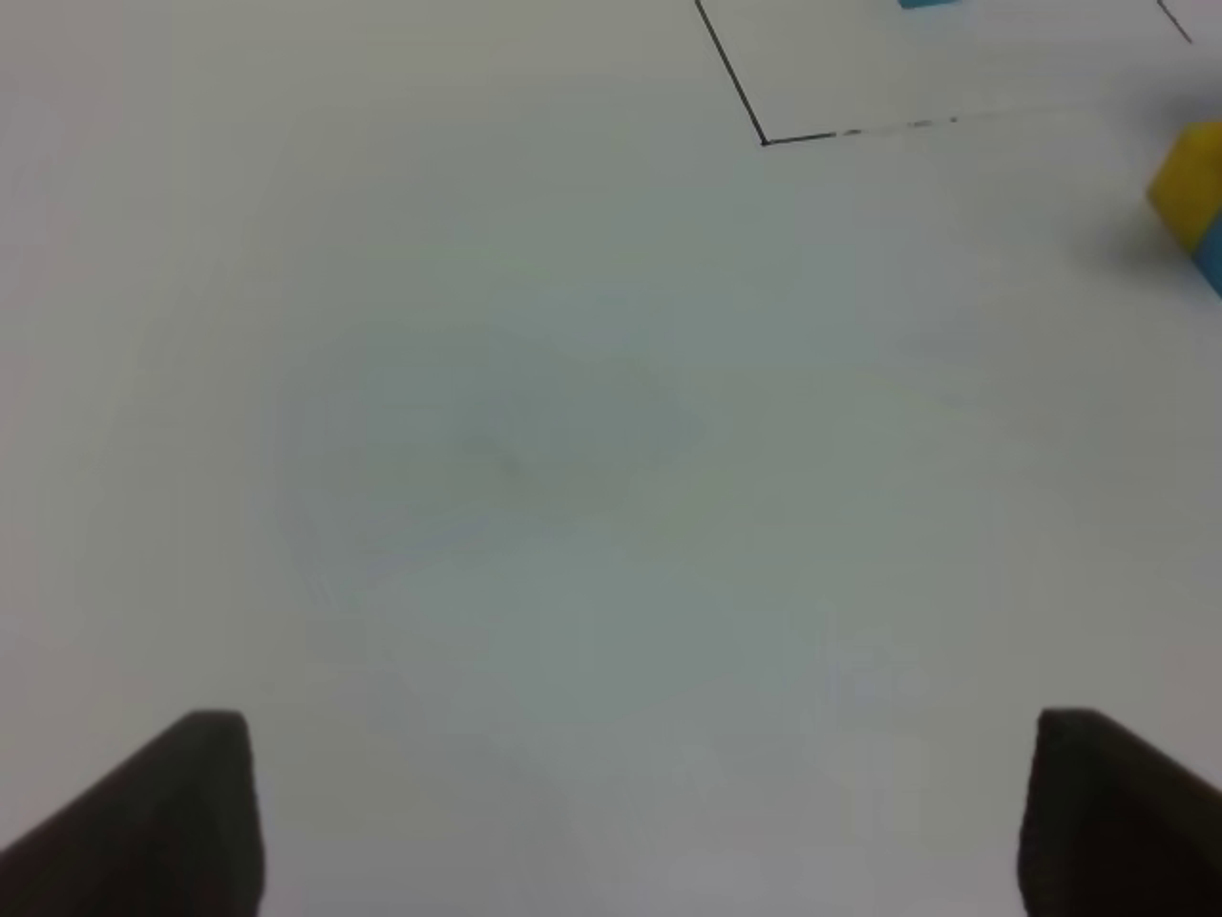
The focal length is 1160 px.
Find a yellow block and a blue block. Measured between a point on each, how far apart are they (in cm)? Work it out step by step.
Yellow block: at (1186, 191), depth ≈ 46.4 cm
Blue block: at (1207, 256), depth ≈ 45.5 cm
Offset in the image plane ≈ 2.8 cm
Depth offset = 46.4 - 45.5 = 0.9 cm
Distance = sqrt(offset in the image plane^2 + depth offset^2) = sqrt(2.8^2 + 0.9^2) = 2.9 cm
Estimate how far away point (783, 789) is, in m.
0.33
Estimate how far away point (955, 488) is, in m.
0.39
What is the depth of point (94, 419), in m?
0.42
